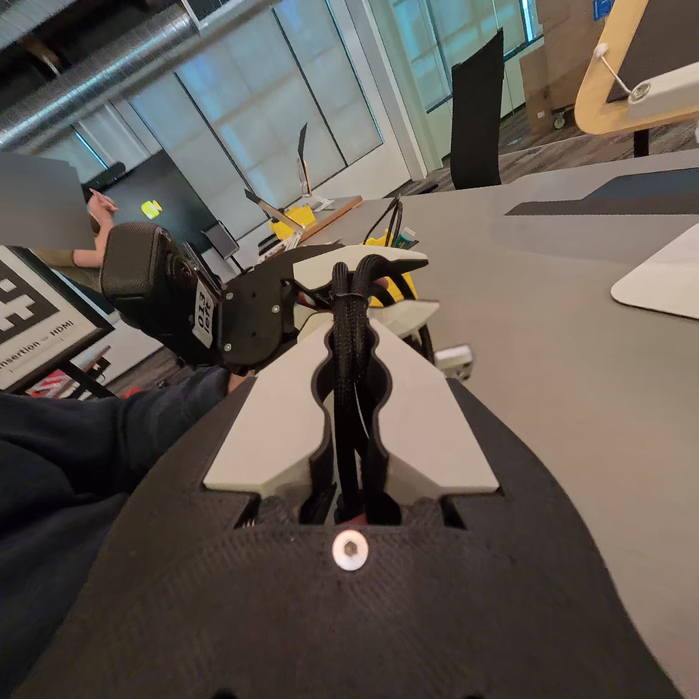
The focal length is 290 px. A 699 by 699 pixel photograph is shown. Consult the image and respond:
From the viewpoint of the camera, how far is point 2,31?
2082 millimetres

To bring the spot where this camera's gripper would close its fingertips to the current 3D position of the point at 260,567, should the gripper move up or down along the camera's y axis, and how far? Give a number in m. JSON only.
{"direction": "down", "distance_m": 0.050}

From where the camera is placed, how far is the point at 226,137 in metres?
4.279

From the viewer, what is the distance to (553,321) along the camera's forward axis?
0.334 meters

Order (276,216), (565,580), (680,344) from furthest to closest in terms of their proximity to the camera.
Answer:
(276,216), (680,344), (565,580)

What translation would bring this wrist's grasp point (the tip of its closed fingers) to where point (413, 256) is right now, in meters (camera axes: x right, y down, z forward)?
(0.040, -0.044, 0.034)

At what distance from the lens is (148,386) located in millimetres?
3692

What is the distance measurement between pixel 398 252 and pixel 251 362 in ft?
0.391

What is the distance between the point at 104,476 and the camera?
33.2cm

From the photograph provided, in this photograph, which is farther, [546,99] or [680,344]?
[546,99]

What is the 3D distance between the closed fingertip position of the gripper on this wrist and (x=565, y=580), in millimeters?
122

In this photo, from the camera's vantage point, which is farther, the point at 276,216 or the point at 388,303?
the point at 276,216

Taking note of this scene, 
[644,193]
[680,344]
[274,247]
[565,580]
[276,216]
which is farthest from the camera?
[274,247]

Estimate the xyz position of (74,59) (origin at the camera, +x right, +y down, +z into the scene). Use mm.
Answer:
(-3039, -3213, 3245)

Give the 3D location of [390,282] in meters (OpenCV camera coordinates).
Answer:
(0.062, -0.102, 0.446)

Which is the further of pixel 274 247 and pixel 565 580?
pixel 274 247

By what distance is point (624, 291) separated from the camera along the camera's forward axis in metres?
0.311

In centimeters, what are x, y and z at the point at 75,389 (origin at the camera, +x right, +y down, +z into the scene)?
(-163.5, 24.0, 175.0)

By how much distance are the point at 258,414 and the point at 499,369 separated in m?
0.305

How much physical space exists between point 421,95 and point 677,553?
19.620 feet

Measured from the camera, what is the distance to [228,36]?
3841 millimetres

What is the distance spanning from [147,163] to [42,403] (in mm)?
3670

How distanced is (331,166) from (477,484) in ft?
18.493

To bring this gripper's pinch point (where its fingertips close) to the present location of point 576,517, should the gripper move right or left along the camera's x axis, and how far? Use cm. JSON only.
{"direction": "right", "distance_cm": 4.5}

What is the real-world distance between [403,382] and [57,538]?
316mm

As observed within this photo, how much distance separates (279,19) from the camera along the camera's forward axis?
12.822 ft

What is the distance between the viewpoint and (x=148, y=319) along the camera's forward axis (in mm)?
149
